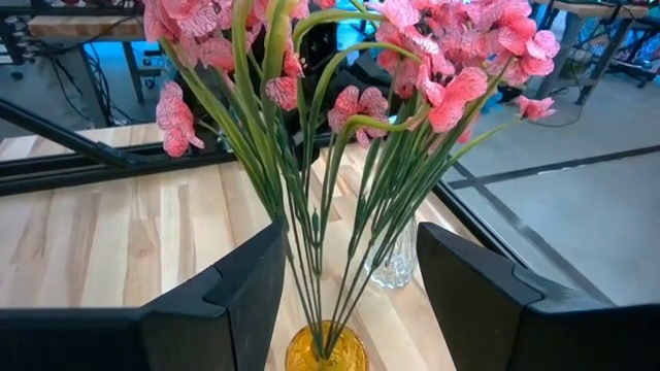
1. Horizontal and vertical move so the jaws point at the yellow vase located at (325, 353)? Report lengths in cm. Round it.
left: 1 centimeter and down: 17 centimeters
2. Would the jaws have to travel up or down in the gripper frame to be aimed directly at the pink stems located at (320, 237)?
down
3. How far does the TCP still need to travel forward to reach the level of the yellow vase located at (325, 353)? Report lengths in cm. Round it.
about 11 centimeters
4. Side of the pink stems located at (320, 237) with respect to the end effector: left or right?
left
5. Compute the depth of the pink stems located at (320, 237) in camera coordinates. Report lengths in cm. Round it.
about 22 centimeters
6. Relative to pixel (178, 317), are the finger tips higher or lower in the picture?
higher
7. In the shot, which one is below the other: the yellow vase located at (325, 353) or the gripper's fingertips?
the yellow vase located at (325, 353)
